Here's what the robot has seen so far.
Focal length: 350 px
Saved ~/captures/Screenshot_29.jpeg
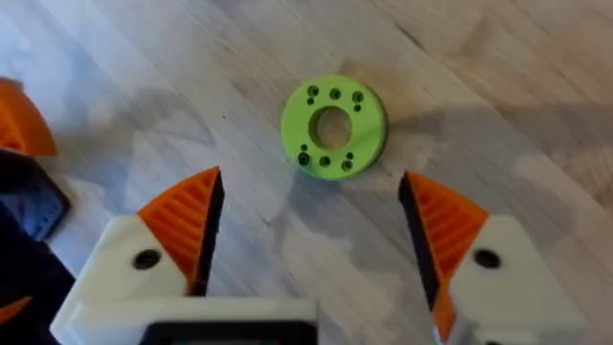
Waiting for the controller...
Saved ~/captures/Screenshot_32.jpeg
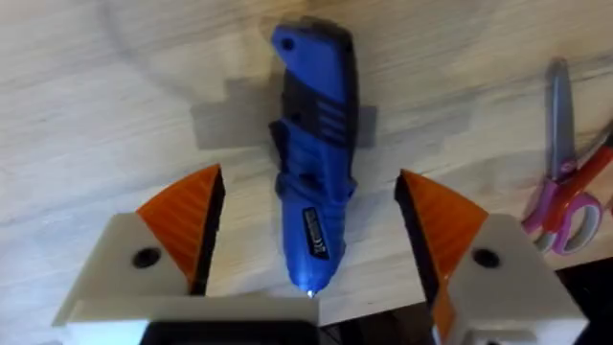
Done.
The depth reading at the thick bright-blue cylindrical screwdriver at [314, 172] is 22 centimeters.
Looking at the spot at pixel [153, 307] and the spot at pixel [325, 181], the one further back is the spot at pixel [325, 181].
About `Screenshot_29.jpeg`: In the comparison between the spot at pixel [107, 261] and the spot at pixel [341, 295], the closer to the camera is the spot at pixel [107, 261].
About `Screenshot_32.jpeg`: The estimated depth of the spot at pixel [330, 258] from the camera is 26 centimeters.
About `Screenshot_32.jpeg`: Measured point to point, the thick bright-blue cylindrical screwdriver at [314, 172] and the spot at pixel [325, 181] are 1 centimeter apart.
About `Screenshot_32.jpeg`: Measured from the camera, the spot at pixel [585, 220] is 32 centimeters away.
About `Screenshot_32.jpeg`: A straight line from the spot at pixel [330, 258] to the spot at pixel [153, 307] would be 16 centimeters long.
